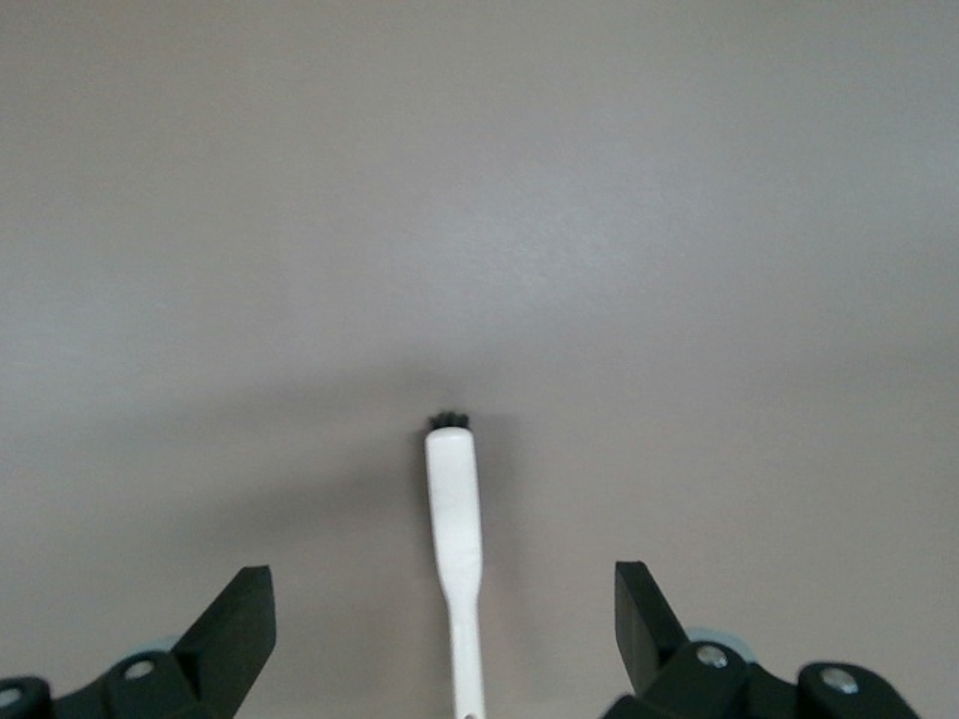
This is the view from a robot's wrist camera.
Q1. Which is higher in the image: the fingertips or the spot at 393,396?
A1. The spot at 393,396

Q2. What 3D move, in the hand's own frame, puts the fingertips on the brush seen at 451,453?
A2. 12 mm to the left; 50 mm down; 305 mm forward

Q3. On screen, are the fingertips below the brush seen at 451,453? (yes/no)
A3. Yes

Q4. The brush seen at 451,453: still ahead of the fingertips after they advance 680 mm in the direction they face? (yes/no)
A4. No

